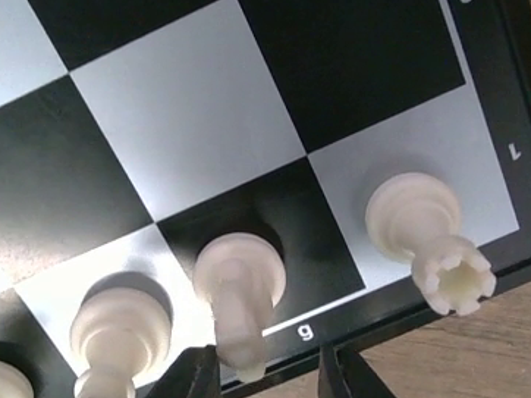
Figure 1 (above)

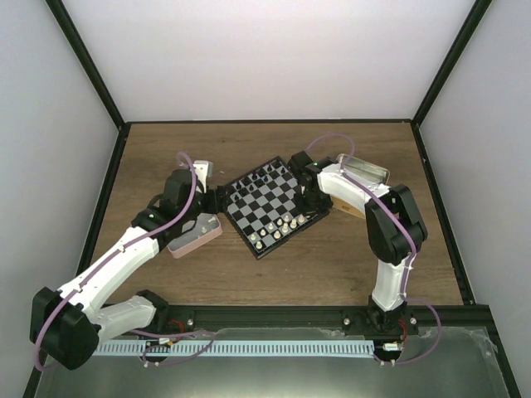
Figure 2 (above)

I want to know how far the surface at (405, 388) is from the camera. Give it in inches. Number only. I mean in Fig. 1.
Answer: 5.9
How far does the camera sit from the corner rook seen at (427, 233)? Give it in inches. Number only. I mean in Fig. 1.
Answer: 3.8
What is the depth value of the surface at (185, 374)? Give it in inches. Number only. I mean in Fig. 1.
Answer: 3.2
